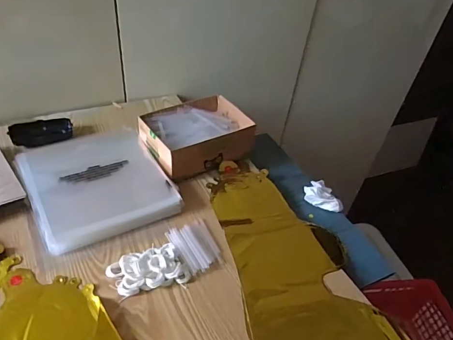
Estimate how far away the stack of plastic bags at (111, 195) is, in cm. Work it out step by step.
Endpoints: (39, 231), (174, 183)
Actual span ≈ 24.1 cm
Span in the image = sqrt((174 - 39)^2 + (231 - 183)^2) = 143 px
Focal length ≈ 370 px
Distance = focal length * actual span / span in the image = 370 * 24.1 / 143 = 62.4 cm
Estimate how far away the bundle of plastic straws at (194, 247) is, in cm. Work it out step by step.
Endpoints: (183, 226), (208, 269)
Actual span ≈ 7.6 cm
Span in the image = sqrt((208 - 183)^2 + (269 - 226)^2) = 50 px
Distance = focal length * actual span / span in the image = 370 * 7.6 / 50 = 56.2 cm
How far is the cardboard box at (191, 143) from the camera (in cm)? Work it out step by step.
Endpoints: (149, 151), (252, 120)
Actual span ≈ 20.3 cm
Span in the image = sqrt((252 - 149)^2 + (151 - 120)^2) = 108 px
Distance = focal length * actual span / span in the image = 370 * 20.3 / 108 = 69.5 cm
